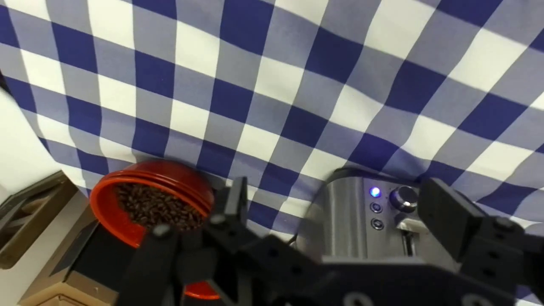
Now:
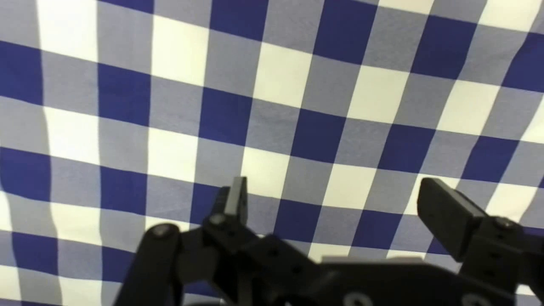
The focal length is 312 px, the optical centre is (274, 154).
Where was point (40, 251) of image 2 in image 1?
[229, 99]
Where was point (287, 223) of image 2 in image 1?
[476, 117]
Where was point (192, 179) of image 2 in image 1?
[403, 54]
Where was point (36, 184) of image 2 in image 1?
[247, 33]
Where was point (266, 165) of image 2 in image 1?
[491, 51]
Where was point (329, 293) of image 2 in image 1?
on the gripper
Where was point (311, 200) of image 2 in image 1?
[516, 98]
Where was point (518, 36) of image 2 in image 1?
out of view
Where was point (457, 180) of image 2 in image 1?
out of view
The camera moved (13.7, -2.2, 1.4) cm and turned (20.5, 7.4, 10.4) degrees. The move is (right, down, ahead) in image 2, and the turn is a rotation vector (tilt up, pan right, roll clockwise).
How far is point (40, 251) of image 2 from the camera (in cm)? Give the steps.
Same point in image 1: (229, 99)
Lens distortion: small
With the camera's turn undone = (229, 99) rotated by (-20.5, -7.4, -10.4) degrees = (187, 225)
Shift in x = 187 - 40 = 147 px
Pixels from centre = 187 - 274 = -87 px
Depth = (focal length × move right - pixels from centre × move ahead) / shift = (312 × 13.7 - (-87) × 1.4) / 147 = (4274.4 - (-121.8)) / 147 = 4396.2 / 147 = 29.9 cm
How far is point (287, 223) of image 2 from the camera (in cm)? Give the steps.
Same point in image 1: (476, 117)
Lens distortion: small
With the camera's turn undone = (476, 117) rotated by (-20.5, -7.4, -10.4) degrees = (424, 198)
Shift in x = 424 - 287 = 137 px
Pixels from centre = 424 - 274 = 150 px
Depth = (focal length × move right - pixels from centre × move ahead) / shift = (312 × 13.7 - 150 × 1.4) / 137 = (4274.4 - 210) / 137 = 4064.4 / 137 = 29.7 cm
